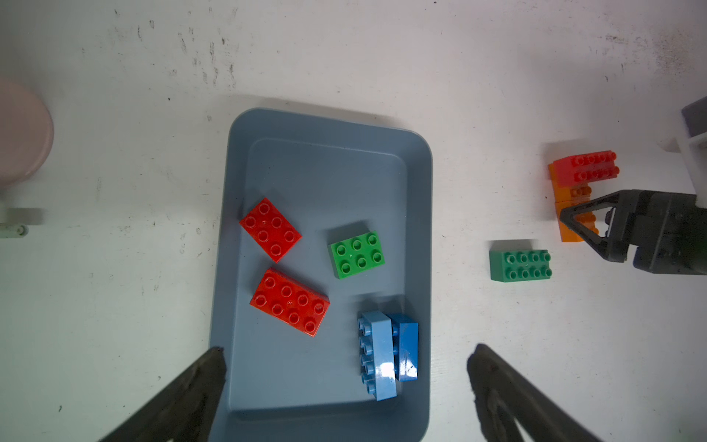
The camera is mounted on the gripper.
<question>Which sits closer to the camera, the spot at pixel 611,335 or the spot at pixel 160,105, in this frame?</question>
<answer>spot at pixel 160,105</answer>
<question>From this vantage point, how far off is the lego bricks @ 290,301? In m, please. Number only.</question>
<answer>0.218</answer>
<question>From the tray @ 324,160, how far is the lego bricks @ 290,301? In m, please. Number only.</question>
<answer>0.134</answer>
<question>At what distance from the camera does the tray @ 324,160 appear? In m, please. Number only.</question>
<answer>0.259</answer>
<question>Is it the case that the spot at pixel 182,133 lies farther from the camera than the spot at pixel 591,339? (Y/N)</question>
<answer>N</answer>
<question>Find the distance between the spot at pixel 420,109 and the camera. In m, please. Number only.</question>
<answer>0.291</answer>
